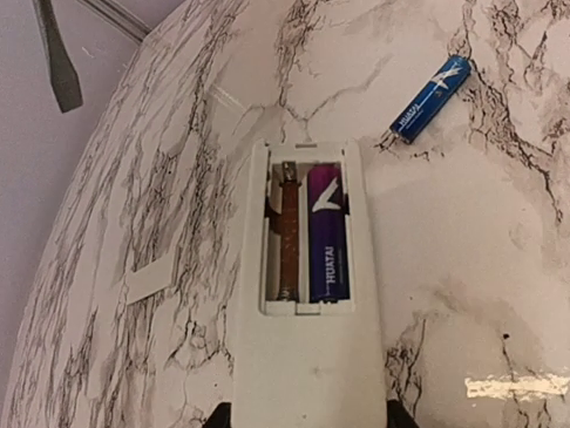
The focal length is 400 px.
1. Give the depth of the surface at (320, 210) relative to the camera.
Around 111 mm
2. Check whether the distance from the camera to the surface at (388, 142) is below 240 mm.
Yes
3. Report the depth value at the surface at (399, 253).
Around 134 mm
